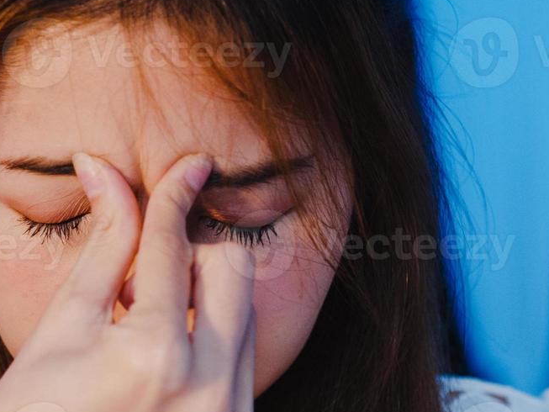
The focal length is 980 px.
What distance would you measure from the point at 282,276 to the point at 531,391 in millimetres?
2457

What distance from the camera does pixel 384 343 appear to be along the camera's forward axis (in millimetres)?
1047

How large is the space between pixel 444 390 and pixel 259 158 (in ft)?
1.78

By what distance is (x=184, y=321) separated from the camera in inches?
27.3

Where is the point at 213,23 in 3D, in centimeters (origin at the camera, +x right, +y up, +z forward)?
(-5, 14, 78)

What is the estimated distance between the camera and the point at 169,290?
686 millimetres

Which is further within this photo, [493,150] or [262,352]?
[493,150]

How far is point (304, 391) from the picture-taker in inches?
40.9

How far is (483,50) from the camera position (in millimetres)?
3171

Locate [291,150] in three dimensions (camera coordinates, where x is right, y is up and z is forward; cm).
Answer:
(1, 4, 78)

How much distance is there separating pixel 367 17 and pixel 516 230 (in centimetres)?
234

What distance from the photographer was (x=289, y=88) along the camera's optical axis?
0.79m

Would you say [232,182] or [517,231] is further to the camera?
[517,231]

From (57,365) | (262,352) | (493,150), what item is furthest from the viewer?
(493,150)

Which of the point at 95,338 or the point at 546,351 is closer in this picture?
the point at 95,338

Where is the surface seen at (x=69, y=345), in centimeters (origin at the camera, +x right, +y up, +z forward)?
(-14, -10, 67)

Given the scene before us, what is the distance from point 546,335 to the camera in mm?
3127

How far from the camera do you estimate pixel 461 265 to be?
138 cm

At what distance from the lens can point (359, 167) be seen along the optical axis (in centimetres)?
89

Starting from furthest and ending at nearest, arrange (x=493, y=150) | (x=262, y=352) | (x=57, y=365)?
1. (x=493, y=150)
2. (x=262, y=352)
3. (x=57, y=365)

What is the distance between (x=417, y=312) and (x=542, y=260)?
7.06ft

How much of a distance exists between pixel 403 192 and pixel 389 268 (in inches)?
3.8

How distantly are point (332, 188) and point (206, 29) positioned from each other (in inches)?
6.7
